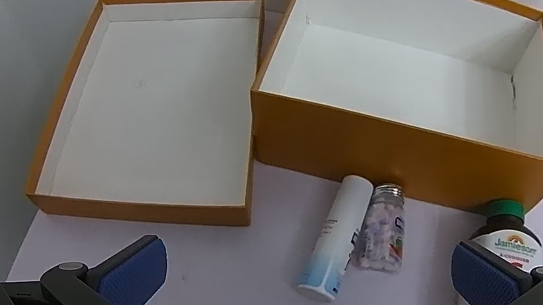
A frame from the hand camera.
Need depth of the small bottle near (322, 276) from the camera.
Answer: The depth is 0.440 m.
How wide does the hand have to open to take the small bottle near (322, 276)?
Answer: roughly 0.040 m
